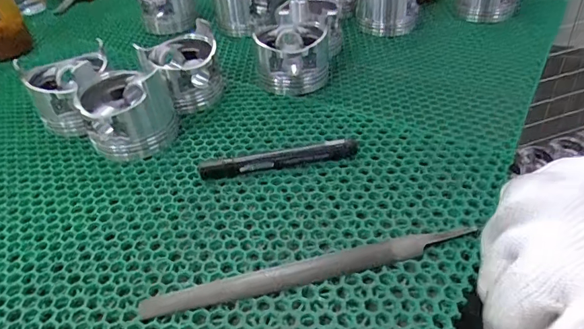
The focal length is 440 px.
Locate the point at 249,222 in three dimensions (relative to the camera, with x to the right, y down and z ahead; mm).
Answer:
(-34, 46, 359)

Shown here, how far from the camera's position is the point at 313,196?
14.77 inches

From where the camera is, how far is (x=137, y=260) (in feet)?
1.106

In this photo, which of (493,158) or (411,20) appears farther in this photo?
(411,20)

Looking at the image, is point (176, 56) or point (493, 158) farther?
point (176, 56)

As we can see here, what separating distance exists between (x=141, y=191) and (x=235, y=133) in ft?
0.364

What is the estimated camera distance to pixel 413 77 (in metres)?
0.522

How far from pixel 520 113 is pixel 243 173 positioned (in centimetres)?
28.6

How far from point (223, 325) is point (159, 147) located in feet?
0.718

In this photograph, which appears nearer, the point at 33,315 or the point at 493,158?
the point at 33,315

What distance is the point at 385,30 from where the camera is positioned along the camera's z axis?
0.609 metres

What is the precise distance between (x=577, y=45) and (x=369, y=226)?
0.824 metres

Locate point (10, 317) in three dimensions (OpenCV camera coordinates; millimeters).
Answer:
(-195, 106, 307)

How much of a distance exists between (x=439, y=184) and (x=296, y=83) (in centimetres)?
20.6

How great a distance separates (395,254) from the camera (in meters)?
0.319

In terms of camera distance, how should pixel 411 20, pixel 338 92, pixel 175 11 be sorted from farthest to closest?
pixel 175 11
pixel 411 20
pixel 338 92

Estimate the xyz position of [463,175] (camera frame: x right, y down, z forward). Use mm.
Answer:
(146, 9, 378)

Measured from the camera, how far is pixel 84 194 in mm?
401

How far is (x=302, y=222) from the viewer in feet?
1.163

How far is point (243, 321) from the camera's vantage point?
293mm

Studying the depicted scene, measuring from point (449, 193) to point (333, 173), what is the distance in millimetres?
98

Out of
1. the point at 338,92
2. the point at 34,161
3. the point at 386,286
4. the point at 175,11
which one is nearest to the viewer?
the point at 386,286

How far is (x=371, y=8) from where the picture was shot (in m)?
0.593
